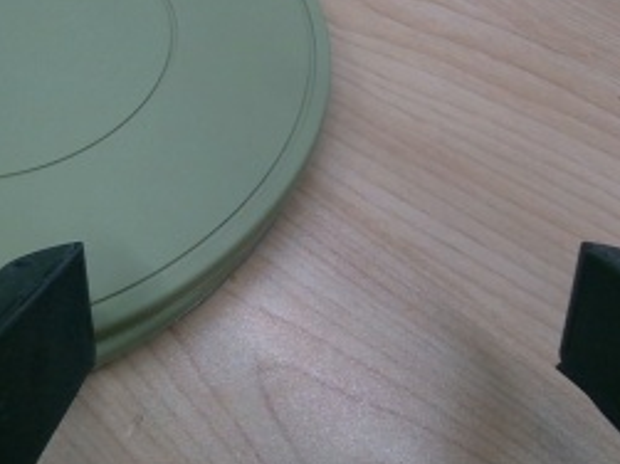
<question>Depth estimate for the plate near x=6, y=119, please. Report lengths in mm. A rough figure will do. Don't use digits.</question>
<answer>One hundred four millimetres.</answer>
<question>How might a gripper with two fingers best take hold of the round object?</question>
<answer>It should grasp the object gently by its outer rim, with the fingers aligned across the edge.</answer>
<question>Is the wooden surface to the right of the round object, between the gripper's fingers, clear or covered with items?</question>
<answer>That part of the wooden surface is clear.</answer>
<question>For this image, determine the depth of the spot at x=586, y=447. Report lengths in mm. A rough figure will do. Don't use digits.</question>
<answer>One hundred eleven millimetres.</answer>
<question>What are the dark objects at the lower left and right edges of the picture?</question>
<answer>They appear to be the fingers of the gripper.</answer>
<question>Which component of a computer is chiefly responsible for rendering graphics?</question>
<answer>The graphics processing unit (GPU).</answer>
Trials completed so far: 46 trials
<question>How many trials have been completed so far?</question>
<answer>46 trials</answer>
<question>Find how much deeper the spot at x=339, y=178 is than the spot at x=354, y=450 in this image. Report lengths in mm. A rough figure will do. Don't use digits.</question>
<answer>Thirty millimetres.</answer>
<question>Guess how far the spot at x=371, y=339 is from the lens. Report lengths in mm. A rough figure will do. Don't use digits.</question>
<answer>One hundred seventeen millimetres.</answer>
